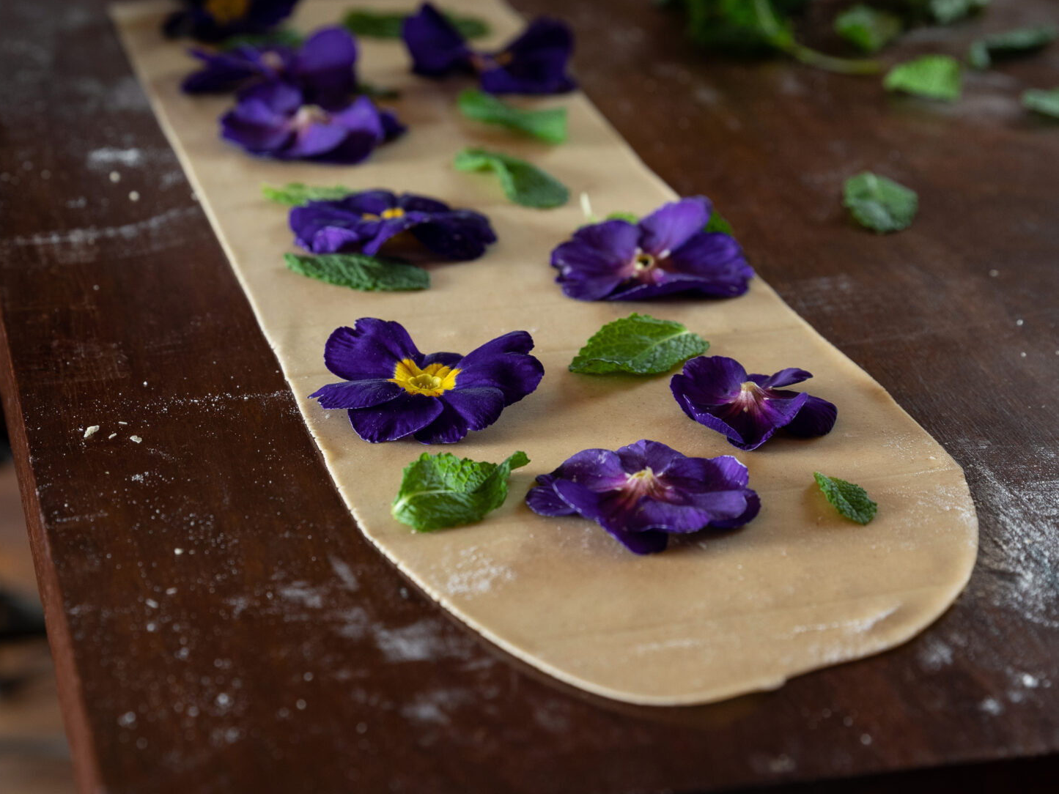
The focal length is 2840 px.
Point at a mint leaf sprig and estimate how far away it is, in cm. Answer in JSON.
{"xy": [358, 270], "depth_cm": 76.9}
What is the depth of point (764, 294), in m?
0.77
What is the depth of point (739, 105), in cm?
88.4
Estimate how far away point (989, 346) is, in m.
0.75
